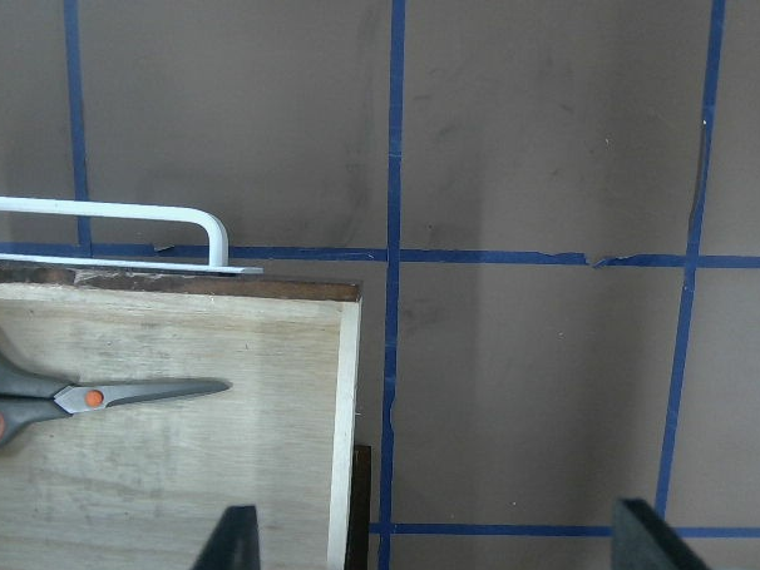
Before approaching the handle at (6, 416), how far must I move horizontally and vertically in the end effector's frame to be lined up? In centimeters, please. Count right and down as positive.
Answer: (-23.8, 2.7)
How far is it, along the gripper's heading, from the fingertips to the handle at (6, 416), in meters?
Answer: 0.181
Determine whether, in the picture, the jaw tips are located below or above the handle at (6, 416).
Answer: below
